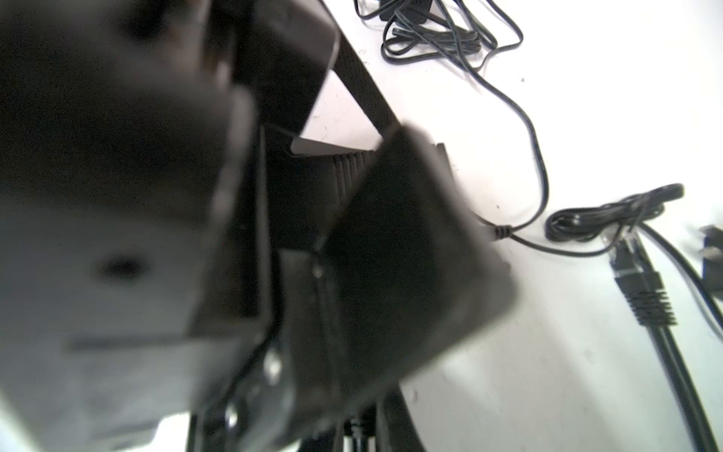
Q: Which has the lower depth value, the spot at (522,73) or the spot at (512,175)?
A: The spot at (512,175), I think.
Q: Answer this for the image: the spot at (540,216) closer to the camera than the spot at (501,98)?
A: Yes.
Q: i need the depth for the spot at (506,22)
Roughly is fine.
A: Approximately 19cm.
